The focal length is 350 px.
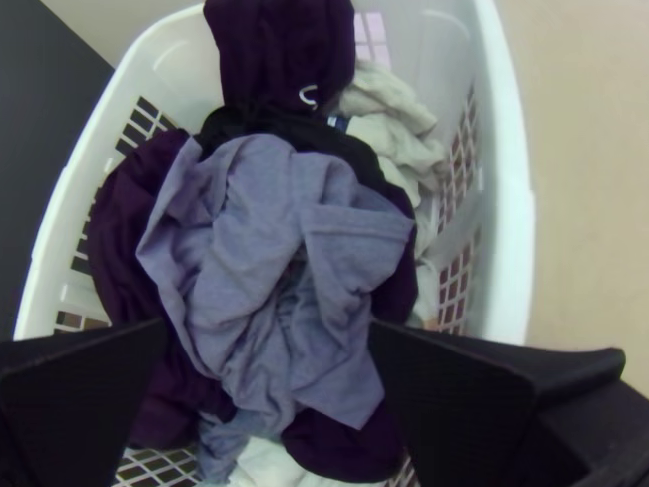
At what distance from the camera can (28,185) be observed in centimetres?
61.1

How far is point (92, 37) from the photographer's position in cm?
67.5

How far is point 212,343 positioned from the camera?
230mm

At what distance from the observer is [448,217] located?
33.6 cm

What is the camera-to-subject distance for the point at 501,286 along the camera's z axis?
0.504 feet

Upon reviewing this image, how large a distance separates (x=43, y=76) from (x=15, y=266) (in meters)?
0.509

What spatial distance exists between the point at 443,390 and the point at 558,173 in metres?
0.175

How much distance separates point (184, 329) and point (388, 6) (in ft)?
1.120

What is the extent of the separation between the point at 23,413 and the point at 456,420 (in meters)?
0.086

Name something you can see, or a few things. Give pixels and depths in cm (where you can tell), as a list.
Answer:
- blue-grey cloth (261, 256)
- white basket (512, 187): 16.7 cm

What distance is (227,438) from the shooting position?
28.9cm

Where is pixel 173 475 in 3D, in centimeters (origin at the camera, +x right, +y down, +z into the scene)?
(-15.5, 26.1, 29.2)

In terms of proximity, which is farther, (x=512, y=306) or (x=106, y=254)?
(x=106, y=254)

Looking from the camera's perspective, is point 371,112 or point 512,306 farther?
point 371,112

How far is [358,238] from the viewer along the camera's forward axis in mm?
224

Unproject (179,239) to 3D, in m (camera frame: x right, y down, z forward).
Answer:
(-0.112, -0.003, 0.252)

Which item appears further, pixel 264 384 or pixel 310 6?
pixel 310 6

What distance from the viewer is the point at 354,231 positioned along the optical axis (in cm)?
22.4
